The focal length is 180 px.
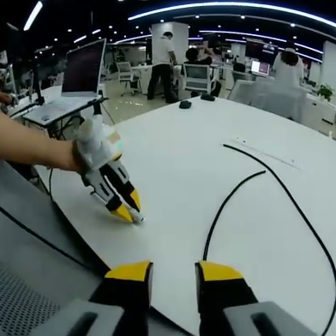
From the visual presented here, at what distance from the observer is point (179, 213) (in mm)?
362

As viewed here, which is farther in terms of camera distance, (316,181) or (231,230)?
(316,181)

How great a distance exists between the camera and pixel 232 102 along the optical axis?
1098 millimetres

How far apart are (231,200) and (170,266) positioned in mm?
206

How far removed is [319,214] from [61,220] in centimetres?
62.7

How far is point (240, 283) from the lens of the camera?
0.231 feet

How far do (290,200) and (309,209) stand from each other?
6.2 centimetres

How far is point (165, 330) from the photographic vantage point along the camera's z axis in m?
0.175

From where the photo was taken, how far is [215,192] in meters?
0.411

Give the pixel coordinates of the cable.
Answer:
(294, 201)

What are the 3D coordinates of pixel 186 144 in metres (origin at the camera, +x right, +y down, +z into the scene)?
(0.061, -0.079, 0.602)

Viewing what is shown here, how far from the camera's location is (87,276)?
0.228 metres

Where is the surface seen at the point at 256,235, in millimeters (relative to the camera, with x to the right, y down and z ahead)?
(174, 129, 306)

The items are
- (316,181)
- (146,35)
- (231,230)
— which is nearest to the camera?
(231,230)

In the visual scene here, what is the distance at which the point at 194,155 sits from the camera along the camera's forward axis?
54.3cm

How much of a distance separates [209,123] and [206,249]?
59.0cm

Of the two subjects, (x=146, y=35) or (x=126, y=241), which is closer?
(x=126, y=241)

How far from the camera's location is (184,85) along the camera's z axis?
291.7 cm
